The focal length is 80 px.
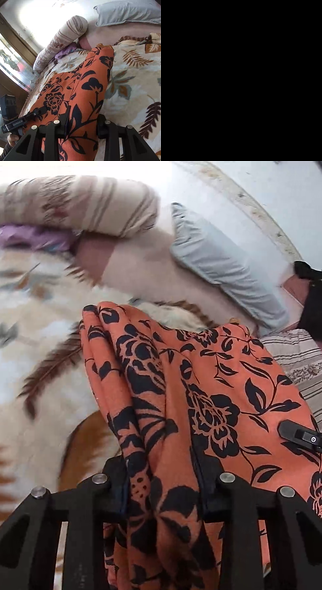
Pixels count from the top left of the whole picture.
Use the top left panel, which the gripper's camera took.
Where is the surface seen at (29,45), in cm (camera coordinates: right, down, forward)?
(-82.3, -59.9, 95.2)

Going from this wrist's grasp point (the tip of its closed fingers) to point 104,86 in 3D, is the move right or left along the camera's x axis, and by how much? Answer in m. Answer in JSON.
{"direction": "right", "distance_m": 0.029}

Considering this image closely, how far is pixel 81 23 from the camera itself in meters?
0.383

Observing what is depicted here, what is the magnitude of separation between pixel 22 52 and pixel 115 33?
4.032 feet

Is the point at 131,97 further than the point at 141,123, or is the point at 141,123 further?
the point at 131,97

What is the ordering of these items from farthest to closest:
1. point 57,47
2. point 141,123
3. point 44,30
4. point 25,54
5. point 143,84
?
point 25,54 → point 44,30 → point 57,47 → point 143,84 → point 141,123

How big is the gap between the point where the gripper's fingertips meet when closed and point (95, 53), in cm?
11.0

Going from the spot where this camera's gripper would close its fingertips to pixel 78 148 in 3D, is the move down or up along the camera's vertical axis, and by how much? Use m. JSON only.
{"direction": "down", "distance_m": 0.026}

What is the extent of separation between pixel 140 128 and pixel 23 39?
152.4cm

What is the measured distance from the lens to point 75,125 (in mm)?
72

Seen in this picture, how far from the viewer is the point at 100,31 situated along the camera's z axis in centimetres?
44.1

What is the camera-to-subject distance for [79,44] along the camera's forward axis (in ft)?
1.997

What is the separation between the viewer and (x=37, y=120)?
15.8 centimetres

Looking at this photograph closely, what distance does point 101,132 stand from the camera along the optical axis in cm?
6.4

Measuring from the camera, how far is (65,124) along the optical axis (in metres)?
0.073

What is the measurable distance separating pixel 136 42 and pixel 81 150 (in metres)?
0.534

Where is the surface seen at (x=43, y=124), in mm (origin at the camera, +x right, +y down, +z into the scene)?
(-93, 107, 151)

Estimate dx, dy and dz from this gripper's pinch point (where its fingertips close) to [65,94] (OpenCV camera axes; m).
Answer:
(-0.040, -0.013, 0.063)

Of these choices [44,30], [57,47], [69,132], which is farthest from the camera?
[44,30]

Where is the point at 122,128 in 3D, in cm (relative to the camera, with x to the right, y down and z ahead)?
(4.9, 5.4, 6.4)

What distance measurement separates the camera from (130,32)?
13.18 inches

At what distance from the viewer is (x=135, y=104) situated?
0.186 m

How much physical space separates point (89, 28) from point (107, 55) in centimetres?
48.0

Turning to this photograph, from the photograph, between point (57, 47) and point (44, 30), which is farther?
point (44, 30)

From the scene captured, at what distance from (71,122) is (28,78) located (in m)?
1.193

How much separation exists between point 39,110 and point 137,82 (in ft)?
1.088
